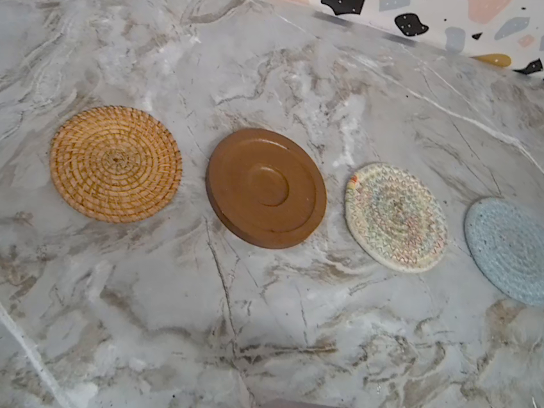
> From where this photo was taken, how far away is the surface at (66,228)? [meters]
The camera is 0.31 m from the surface at (66,228).
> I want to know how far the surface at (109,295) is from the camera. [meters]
It's 0.30 m away.
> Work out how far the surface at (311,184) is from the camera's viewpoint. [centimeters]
Its depth is about 40 cm.
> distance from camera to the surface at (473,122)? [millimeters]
Maybe 549 mm.
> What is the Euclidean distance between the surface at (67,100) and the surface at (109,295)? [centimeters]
Approximately 17 cm.
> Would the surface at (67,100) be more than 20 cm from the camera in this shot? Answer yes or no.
yes
